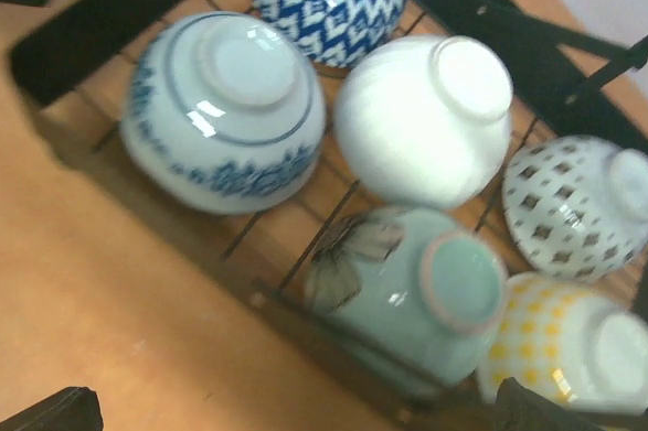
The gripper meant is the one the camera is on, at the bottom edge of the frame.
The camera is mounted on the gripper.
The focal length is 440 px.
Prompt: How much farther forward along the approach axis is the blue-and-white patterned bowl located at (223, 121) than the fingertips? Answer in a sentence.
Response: The approach depth from the fingertips to the blue-and-white patterned bowl located at (223, 121) is about 149 mm.

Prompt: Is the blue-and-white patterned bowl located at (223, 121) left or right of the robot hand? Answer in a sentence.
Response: The blue-and-white patterned bowl located at (223, 121) is positioned to the gripper's left.

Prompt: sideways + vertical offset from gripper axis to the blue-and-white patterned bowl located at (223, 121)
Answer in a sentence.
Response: The alignment correction needed for the blue-and-white patterned bowl located at (223, 121) in the gripper's own frame is 37 mm to the left and 40 mm up.

